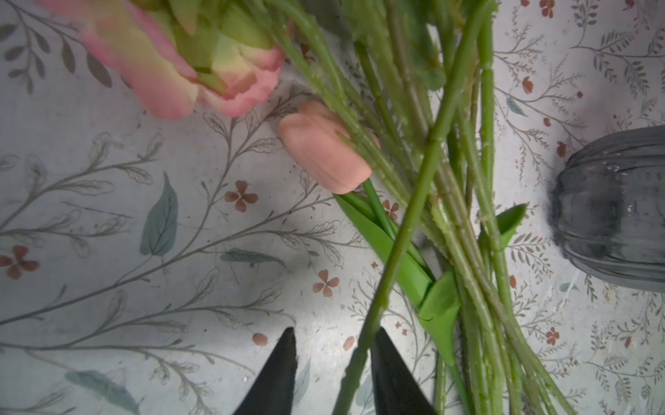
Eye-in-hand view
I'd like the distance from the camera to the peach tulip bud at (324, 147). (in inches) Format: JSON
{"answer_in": 3.9}
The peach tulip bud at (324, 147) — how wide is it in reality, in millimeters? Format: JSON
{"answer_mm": 26}
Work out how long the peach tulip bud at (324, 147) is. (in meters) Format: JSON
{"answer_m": 0.041}
